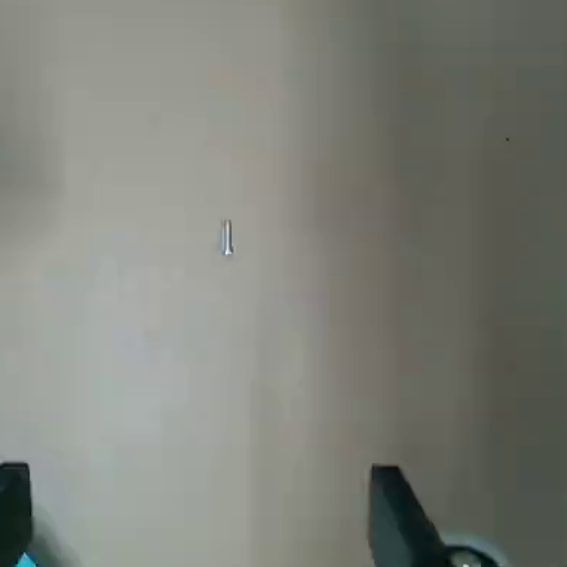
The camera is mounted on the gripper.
(1) Please say distance from gripper finger tip until the long screw at (x=227, y=238).
Solution: 44.0 centimetres.
